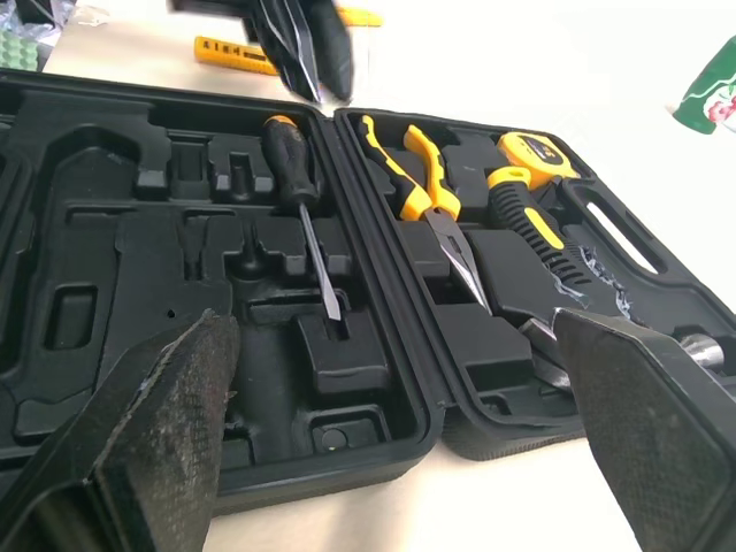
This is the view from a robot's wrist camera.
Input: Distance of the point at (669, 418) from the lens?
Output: 6.2 cm
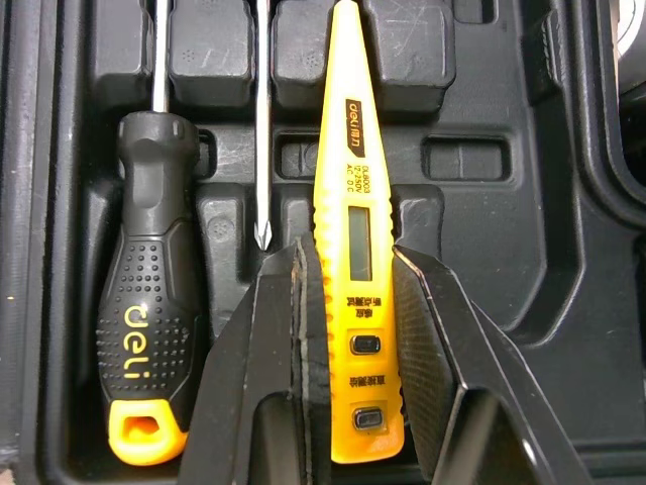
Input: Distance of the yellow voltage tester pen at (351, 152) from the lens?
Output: 9.7 cm
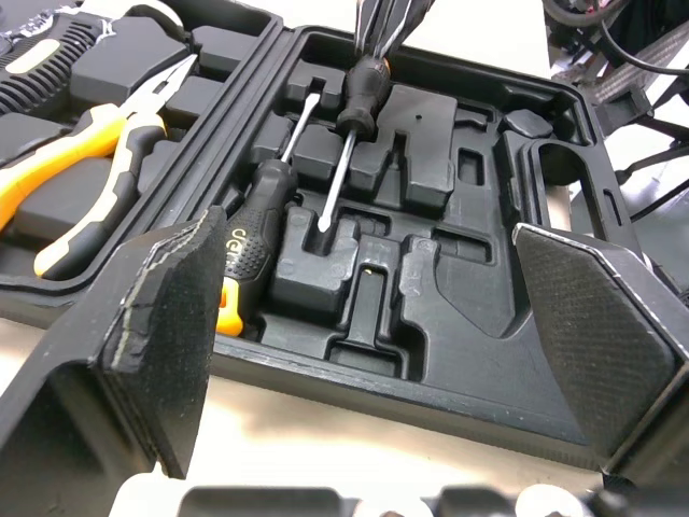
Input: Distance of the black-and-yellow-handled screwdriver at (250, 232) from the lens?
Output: 16.0 cm
